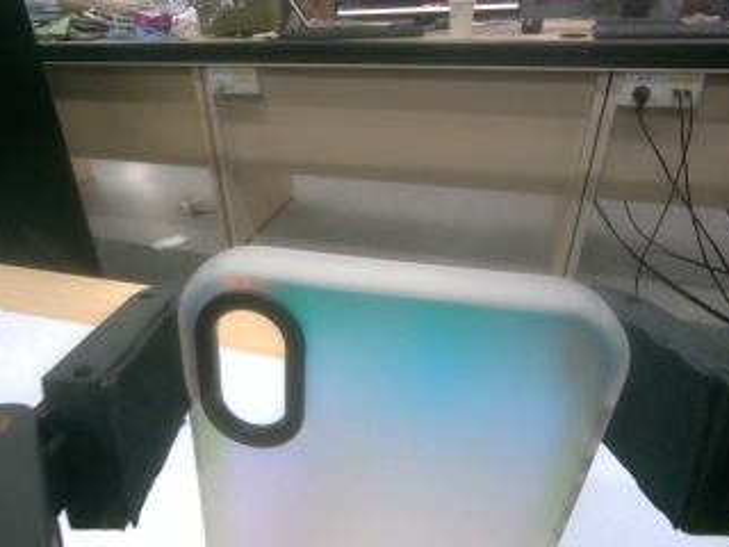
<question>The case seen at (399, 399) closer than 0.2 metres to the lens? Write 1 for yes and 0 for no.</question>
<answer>1</answer>
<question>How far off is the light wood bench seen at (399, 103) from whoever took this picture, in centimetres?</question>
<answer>About 148.0 centimetres.</answer>
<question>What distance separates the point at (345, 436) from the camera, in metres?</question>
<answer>About 0.084 metres.</answer>
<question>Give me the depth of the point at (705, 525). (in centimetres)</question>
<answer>About 7.7 centimetres.</answer>
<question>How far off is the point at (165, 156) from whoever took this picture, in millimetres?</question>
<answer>About 1752 millimetres.</answer>
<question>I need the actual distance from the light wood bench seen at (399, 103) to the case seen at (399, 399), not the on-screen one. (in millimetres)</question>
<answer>About 1498 millimetres.</answer>
